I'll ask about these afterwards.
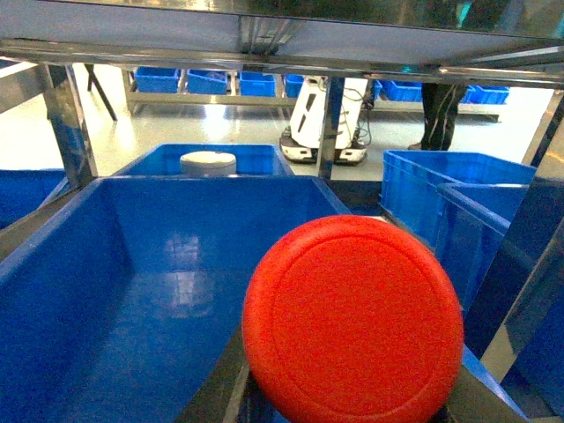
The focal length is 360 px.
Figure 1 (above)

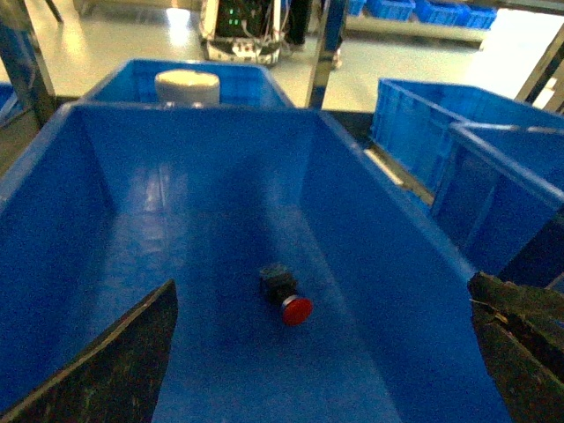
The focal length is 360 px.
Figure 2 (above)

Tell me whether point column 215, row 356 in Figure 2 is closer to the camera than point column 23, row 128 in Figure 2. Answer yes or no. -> yes
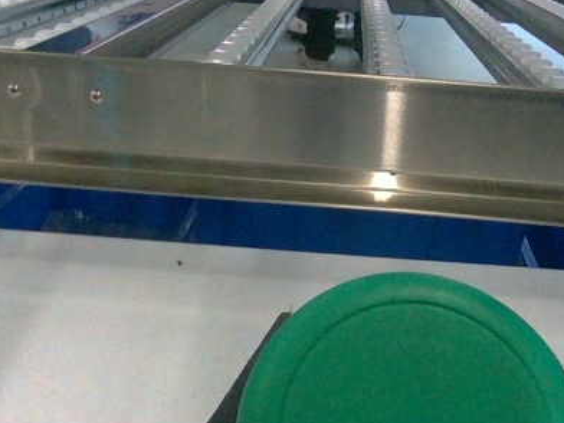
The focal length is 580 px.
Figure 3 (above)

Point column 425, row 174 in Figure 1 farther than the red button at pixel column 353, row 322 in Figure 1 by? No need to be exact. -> 736mm
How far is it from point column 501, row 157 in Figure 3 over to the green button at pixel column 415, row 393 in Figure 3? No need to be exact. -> 342mm
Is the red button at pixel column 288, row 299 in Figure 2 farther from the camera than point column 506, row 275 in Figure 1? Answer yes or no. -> yes
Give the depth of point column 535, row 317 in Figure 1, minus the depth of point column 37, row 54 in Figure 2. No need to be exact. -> -449mm
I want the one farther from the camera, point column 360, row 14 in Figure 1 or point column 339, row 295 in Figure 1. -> point column 360, row 14 in Figure 1
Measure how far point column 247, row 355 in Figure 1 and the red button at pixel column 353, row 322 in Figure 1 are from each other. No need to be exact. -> 20mm
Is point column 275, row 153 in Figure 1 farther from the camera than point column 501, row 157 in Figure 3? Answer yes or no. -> yes
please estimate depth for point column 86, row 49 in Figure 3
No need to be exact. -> 404mm
